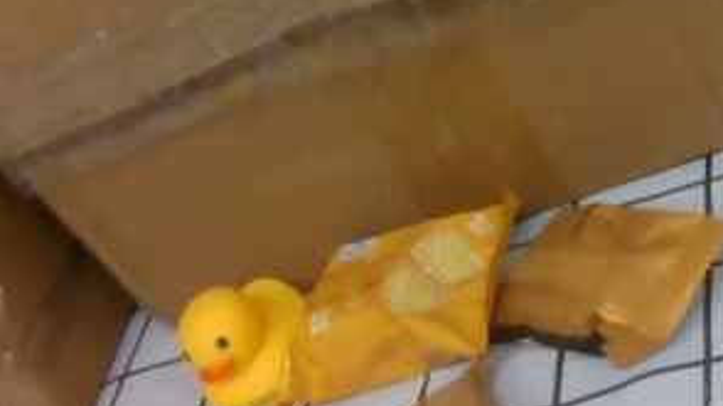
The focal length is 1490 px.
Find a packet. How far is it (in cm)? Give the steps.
Pixel: (608, 279)
Opposite edges: (596, 350), (625, 208)
Size in pixels = sqrt((625 - 596)^2 + (350 - 208)^2) = 145 px
True size: about 4.2 cm
Depth = focal length * true size / size in pixels = 1490 * 4.2 / 145 = 43.2 cm
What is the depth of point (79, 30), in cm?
46.2
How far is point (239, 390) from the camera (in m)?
0.479
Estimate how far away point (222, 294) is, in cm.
48.7
